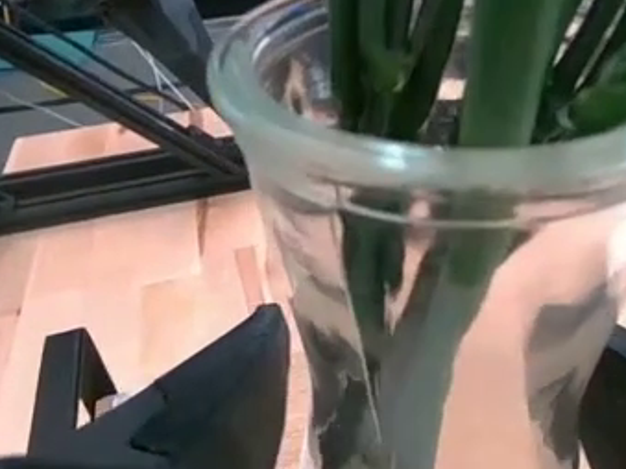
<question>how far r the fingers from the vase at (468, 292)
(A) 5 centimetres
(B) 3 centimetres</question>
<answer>A</answer>
